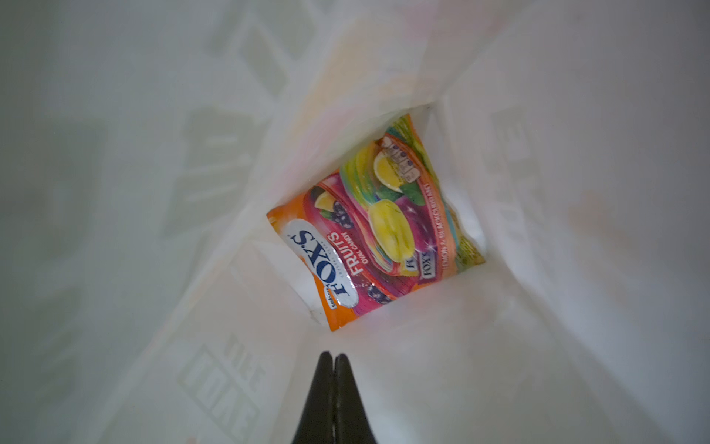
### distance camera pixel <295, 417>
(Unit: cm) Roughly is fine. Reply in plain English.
The depth is 21 centimeters.

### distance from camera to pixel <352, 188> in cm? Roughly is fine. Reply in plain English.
It's roughly 20 centimeters from the lens.

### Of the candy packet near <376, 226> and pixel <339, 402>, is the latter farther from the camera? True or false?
False

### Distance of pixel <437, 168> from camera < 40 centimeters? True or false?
True

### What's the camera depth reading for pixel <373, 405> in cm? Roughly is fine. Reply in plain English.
Around 20 centimeters.

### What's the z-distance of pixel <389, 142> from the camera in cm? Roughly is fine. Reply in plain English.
I'd say 19 centimeters.

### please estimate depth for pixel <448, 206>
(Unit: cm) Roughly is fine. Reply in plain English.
20 centimeters from the camera.

